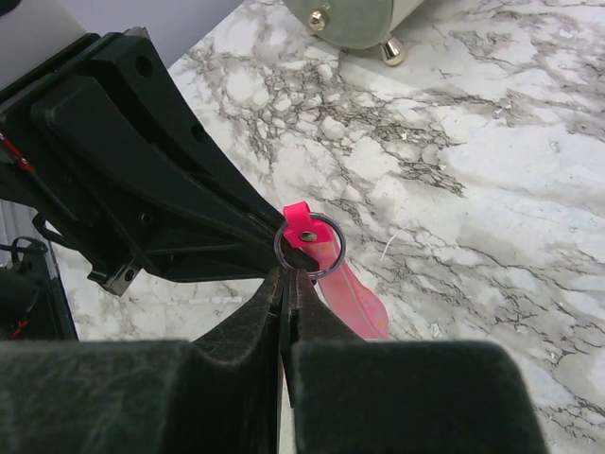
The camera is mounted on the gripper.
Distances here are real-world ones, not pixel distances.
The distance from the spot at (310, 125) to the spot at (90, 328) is 33.6 cm.
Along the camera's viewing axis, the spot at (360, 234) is 33.4 cm out.
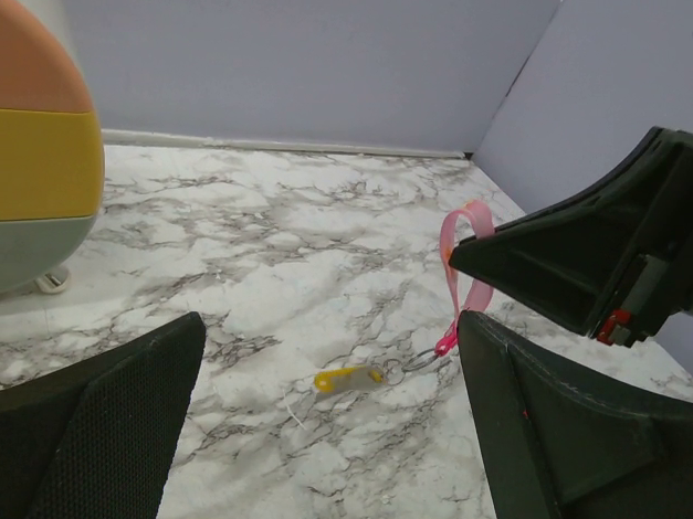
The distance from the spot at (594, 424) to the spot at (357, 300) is 41.7 cm.
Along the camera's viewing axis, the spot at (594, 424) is 6.7 cm out.
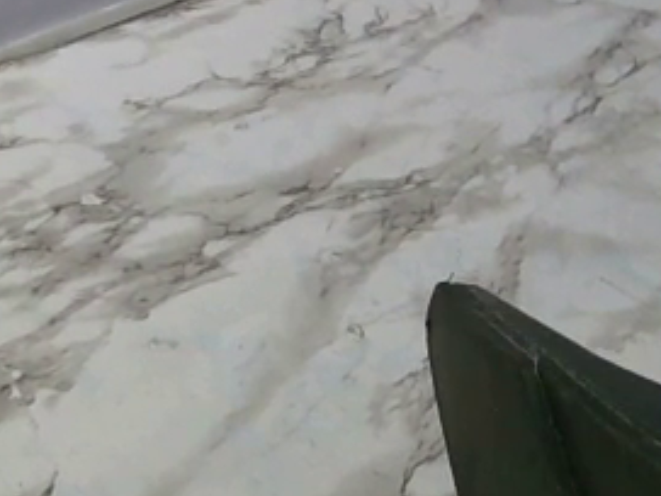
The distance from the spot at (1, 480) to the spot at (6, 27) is 33.8 cm.
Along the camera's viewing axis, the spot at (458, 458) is 14.1 cm out.
